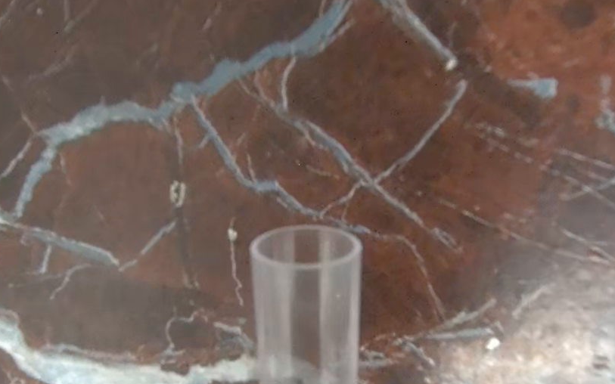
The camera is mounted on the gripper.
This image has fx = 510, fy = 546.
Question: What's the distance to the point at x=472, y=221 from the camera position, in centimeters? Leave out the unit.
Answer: 9.2

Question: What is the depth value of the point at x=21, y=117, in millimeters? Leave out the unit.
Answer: 103

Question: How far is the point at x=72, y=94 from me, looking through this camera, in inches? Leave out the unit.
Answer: 3.9

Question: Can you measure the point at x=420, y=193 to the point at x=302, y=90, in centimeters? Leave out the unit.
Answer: 2.7

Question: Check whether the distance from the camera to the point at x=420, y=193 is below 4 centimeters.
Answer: no

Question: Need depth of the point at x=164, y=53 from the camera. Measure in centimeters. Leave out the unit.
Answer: 9.5

